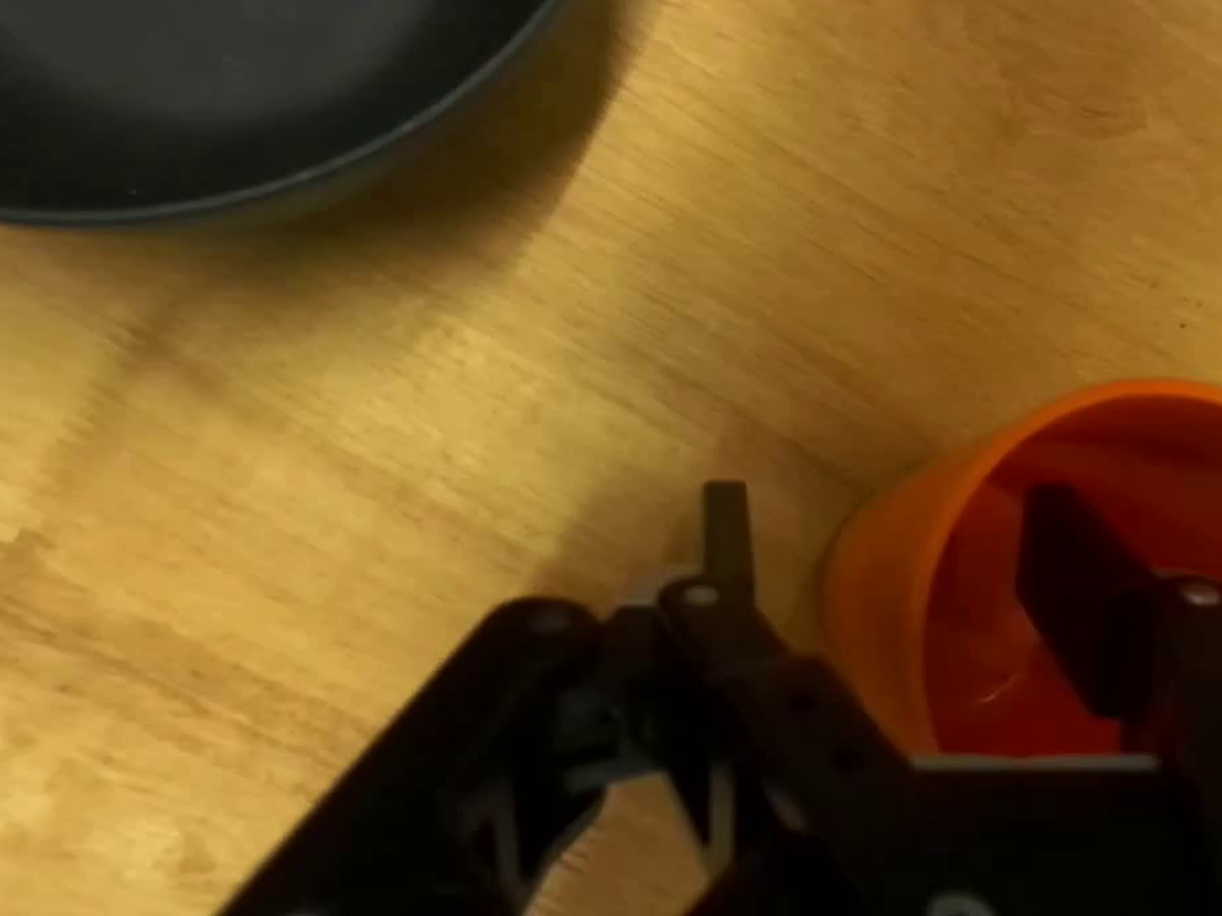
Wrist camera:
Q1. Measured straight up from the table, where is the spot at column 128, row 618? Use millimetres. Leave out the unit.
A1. 0

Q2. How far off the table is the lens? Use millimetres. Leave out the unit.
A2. 217

